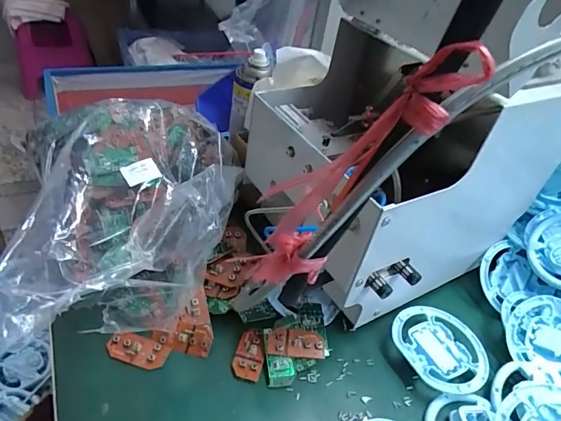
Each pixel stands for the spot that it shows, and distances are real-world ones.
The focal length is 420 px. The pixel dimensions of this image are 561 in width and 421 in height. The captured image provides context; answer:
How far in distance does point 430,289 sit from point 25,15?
1887mm

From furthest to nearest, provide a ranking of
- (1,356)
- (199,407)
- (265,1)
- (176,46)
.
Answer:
(176,46), (1,356), (265,1), (199,407)

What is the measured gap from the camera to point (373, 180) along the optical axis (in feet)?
0.657

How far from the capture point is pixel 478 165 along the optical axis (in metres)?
0.376

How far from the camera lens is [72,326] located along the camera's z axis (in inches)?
15.40

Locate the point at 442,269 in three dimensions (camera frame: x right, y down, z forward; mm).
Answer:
(203, 74, 521)

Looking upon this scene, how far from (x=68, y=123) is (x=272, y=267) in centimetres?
39.7

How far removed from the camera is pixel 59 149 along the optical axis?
0.504 m

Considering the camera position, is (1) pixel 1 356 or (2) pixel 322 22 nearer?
(2) pixel 322 22

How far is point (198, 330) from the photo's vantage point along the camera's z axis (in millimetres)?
435

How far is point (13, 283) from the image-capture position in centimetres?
35.7

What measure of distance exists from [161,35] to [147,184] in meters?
1.483

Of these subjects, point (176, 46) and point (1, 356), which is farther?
point (176, 46)

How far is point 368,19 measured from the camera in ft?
1.458

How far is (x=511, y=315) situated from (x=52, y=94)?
59.73 inches

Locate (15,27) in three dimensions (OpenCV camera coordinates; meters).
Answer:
(-1.133, -0.782, 1.779)

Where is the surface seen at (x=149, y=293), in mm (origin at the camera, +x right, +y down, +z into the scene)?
(-139, 88, 441)

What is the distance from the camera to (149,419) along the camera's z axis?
374 millimetres

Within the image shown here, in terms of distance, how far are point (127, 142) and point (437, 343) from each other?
437mm

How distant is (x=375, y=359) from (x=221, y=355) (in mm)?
169

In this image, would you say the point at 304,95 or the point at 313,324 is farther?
the point at 304,95

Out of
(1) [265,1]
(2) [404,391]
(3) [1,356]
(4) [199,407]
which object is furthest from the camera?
(3) [1,356]

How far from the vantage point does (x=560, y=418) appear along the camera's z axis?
1.274ft
